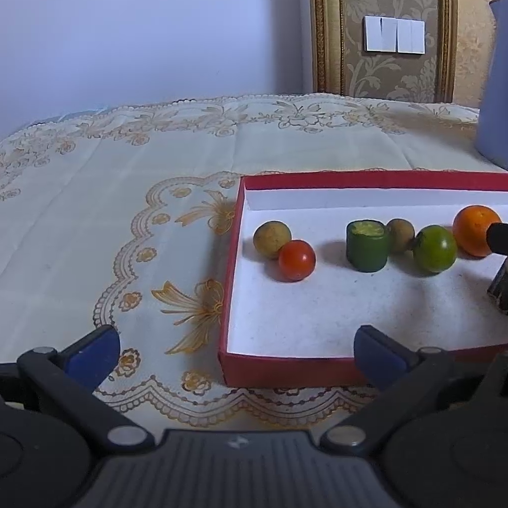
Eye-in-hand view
Operator: If this photo were rotated 90 degrees clockwise, would the brown longan be below or above the orange located at (475, 228)?
Robot: Above.
Operator: If a robot correctly reported which side of the brown longan the orange located at (475, 228) is on, what did it report, left or right?
Robot: Right.
